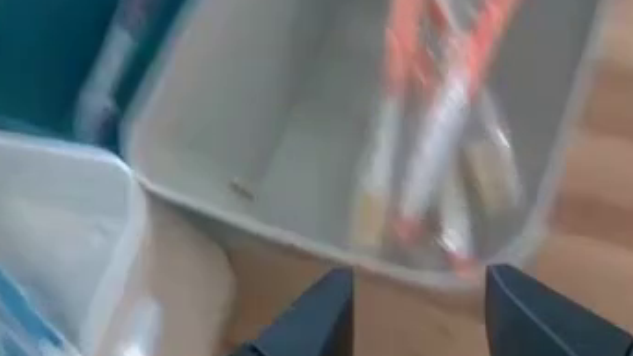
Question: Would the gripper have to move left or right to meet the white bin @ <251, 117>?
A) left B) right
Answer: A)

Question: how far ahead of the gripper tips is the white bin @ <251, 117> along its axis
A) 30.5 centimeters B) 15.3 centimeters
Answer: B)

